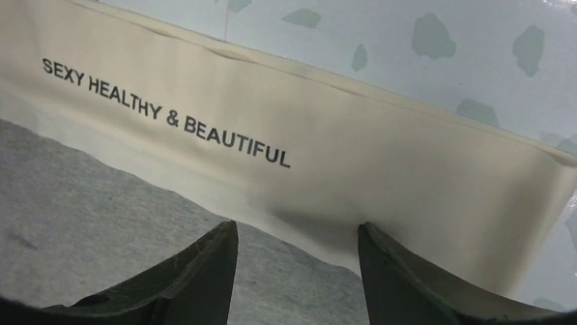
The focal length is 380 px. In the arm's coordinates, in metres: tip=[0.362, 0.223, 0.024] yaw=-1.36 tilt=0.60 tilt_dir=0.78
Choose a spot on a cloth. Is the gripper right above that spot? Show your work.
Cloth: at (73, 225)
Going straight down, the gripper lands at: (307, 214)
Error right in the image ≈ -0.144 m
Error up in the image ≈ -0.034 m
Image right, in the arm's axes = (cos(yaw), sin(yaw)) = (cos(-1.36), sin(-1.36)) = (0.209, -0.978)
Image up, in the arm's axes = (-sin(yaw), cos(yaw)) = (0.978, 0.209)
Move = error right · image right + error up · image up = -0.144 · (0.209, -0.978) + (-0.034) · (0.978, 0.209) = (-0.063, 0.134) m
Goal = tip + move = (0.362, 0.223) + (-0.063, 0.134) = (0.299, 0.357) m
Distance to move = √((-0.063)² + 0.134²) = 0.148 m
Lined up (within 0.02 m)? 0.148 ≥ 0.02, so no
